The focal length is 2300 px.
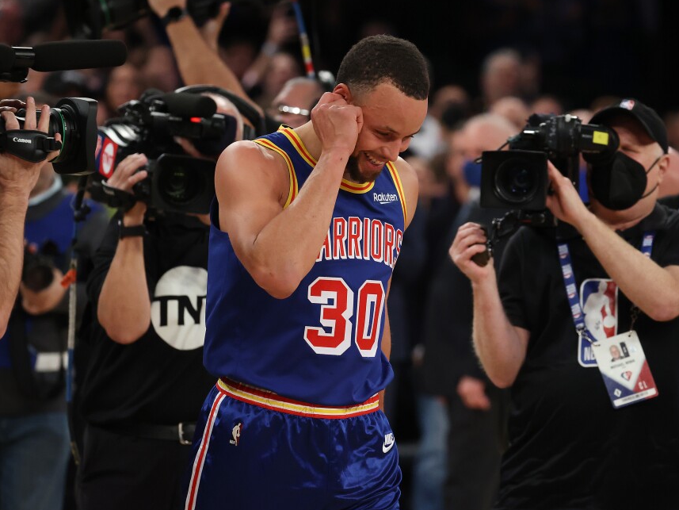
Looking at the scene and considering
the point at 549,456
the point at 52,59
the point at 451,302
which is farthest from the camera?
the point at 451,302

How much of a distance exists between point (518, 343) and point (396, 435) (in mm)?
7618

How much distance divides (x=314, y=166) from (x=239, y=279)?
38 centimetres

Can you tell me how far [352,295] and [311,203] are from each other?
479mm

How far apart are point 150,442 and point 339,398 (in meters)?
1.53

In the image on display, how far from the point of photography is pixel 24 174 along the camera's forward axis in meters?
6.11

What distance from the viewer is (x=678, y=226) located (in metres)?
7.49

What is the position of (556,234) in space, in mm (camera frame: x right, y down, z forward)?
(711, -67, 7524)

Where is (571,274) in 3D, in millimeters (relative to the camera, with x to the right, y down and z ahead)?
(742, 63, 7345)

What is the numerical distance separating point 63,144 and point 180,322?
1.38 m

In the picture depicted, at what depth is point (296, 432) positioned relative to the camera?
6.17m

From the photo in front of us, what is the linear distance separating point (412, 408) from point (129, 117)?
7770mm

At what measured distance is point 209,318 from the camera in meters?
6.45

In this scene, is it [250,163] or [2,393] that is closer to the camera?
[250,163]

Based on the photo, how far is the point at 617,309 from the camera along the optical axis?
24.0 feet

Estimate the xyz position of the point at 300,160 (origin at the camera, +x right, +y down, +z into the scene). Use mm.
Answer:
(-107, -260, 6336)

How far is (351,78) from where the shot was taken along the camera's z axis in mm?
6236

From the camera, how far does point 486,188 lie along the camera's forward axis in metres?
7.25

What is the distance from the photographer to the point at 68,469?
1177cm

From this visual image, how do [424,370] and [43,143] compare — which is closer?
[43,143]

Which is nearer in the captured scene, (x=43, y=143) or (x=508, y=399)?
(x=43, y=143)

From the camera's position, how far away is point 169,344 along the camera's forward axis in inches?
302

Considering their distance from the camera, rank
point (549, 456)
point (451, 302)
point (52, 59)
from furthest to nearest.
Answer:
point (451, 302), point (549, 456), point (52, 59)
